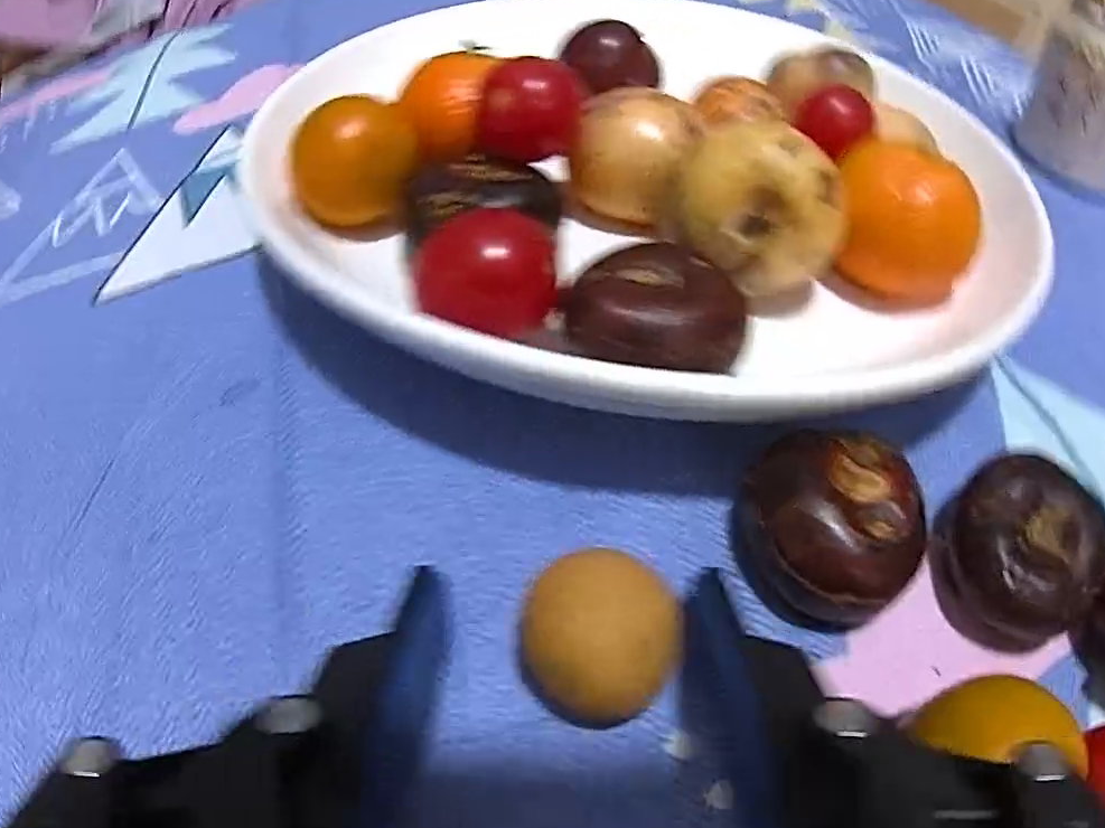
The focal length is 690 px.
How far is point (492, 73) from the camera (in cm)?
16.5
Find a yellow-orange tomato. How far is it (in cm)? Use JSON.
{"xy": [354, 153], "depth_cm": 16.7}
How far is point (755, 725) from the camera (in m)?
0.08
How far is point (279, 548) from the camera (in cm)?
13.5
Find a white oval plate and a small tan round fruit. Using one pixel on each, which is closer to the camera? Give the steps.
White oval plate: at (827, 355), depth ≈ 16.6 cm
Small tan round fruit: at (597, 622), depth ≈ 10.3 cm
Depths: 10.3 < 16.6
Closer to the camera: small tan round fruit
